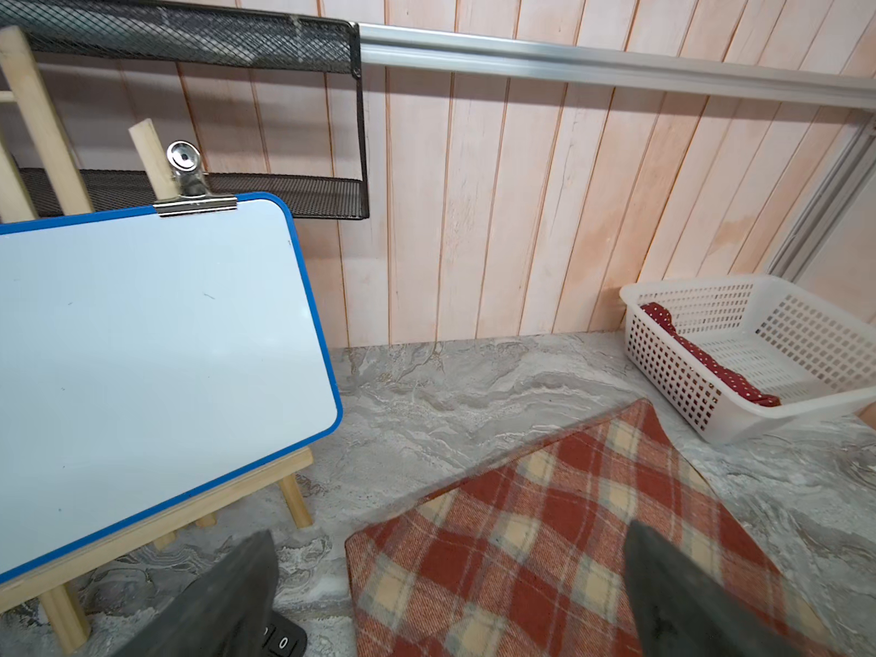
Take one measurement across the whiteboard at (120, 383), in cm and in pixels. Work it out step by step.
True size ≈ 21.3 cm
Edges: (98, 214), (138, 519)
Apparent size = √((138 - 98)² + (519 - 214)²) = 308 px
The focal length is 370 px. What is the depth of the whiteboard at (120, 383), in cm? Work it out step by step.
Distance from the camera = focal length × true size / apparent size = 370 × 21.3 / 308 = 25.6 cm
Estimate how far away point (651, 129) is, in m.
0.490
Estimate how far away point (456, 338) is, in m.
0.609
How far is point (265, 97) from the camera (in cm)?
39.5
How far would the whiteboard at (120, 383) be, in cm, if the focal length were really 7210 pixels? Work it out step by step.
Distance from the camera = focal length × true size / apparent size = 7210 × 21.3 / 308 = 498.6 cm
